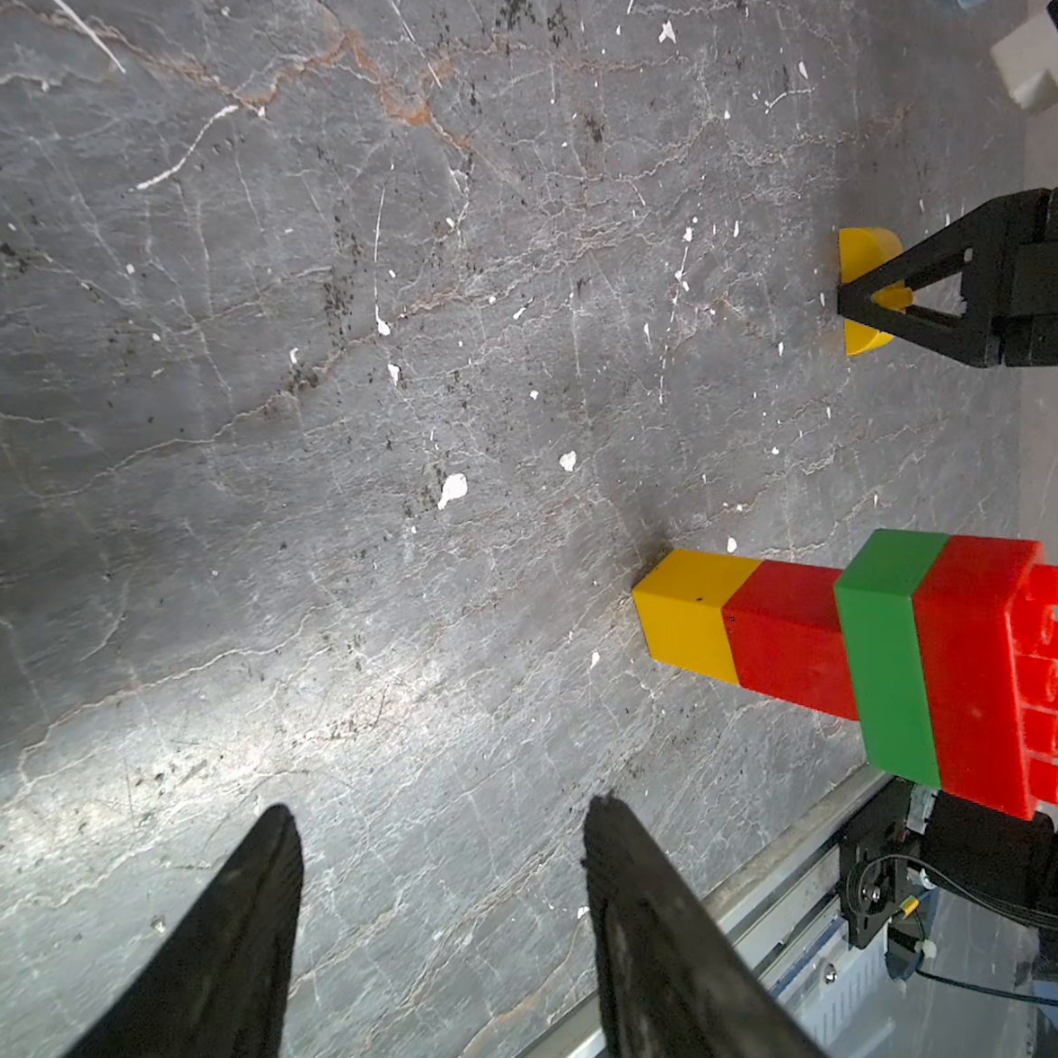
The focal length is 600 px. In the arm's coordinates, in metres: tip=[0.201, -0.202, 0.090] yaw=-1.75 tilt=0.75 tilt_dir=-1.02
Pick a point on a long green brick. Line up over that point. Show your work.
Long green brick: at (881, 578)
Going straight down, the gripper lands at: (275, 709)
Error right in the picture ≈ 0.141 m
Error up in the picture ≈ 0.031 m
Picture right, in the arm's axes = (cos(yaw), sin(yaw)) = (cos(-1.75), sin(-1.75)) = (-0.178, -0.984)
Picture up, in the arm's axes = (-sin(yaw), cos(yaw)) = (0.984, -0.178)
Move = error right × picture right + error up × picture up = 0.141 × (-0.178, -0.984) + 0.031 × (0.984, -0.178) = (0.005, -0.144) m
New position = tip + move = (0.201, -0.202) + (0.005, -0.144) = (0.206, -0.346) m
Distance to move = √(0.005² + (-0.144)²) = 0.144 m
Lined up before moving (within 0.02 m)? 0.144 ≥ 0.02, so no
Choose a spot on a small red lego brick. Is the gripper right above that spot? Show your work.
Small red lego brick: at (780, 615)
Going straight down, the gripper lands at: (275, 709)
Error right in the picture ≈ 0.144 m
Error up in the picture ≈ 0.017 m
Picture right, in the arm's axes = (cos(yaw), sin(yaw)) = (cos(-1.75), sin(-1.75)) = (-0.178, -0.984)
Picture up, in the arm's axes = (-sin(yaw), cos(yaw)) = (0.984, -0.178)
Move = error right × picture right + error up × picture up = 0.144 × (-0.178, -0.984) + 0.017 × (0.984, -0.178) = (-0.009, -0.145) m
New position = tip + move = (0.201, -0.202) + (-0.009, -0.145) = (0.192, -0.347) m
Distance to move = √((-0.009)² + (-0.145)²) = 0.145 m
Lined up (within 0.02 m)? 0.145 ≥ 0.02, so no
